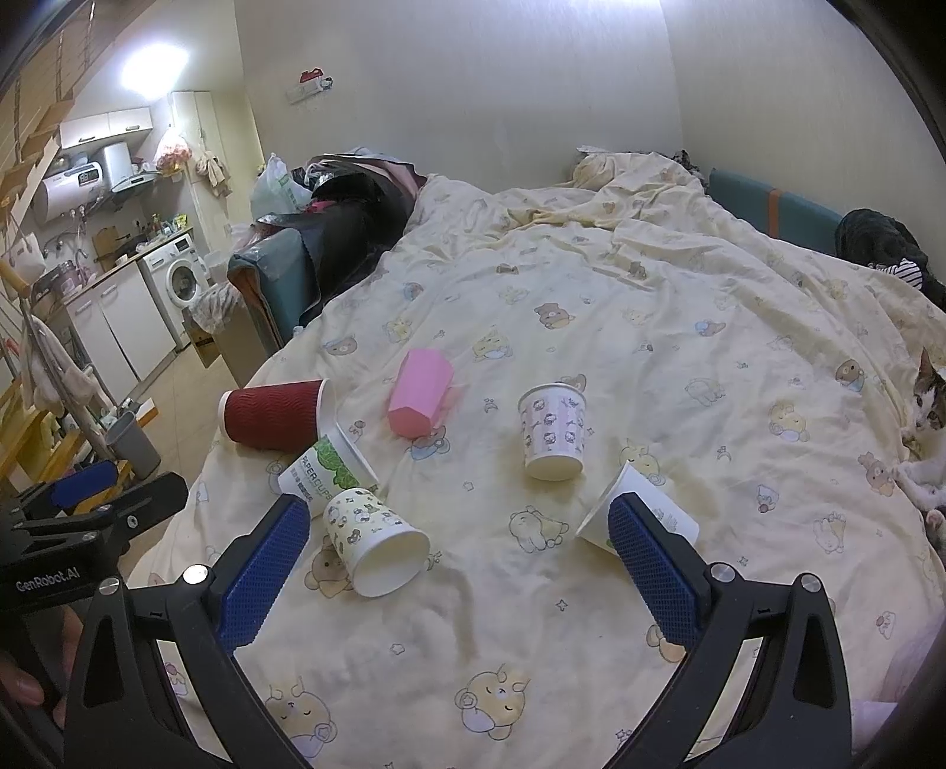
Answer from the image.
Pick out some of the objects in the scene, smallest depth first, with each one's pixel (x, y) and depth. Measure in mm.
white paper cup: [594, 528], 234 mm
white paper cup: [380, 552], 250 mm
white paper cup: [333, 465], 308 mm
white paper cup: [552, 416], 317 mm
dark red paper cup: [281, 417], 345 mm
pink cup: [425, 376], 407 mm
white plastic bag: [239, 234], 865 mm
white plastic bag: [275, 191], 983 mm
white washing machine: [174, 274], 2052 mm

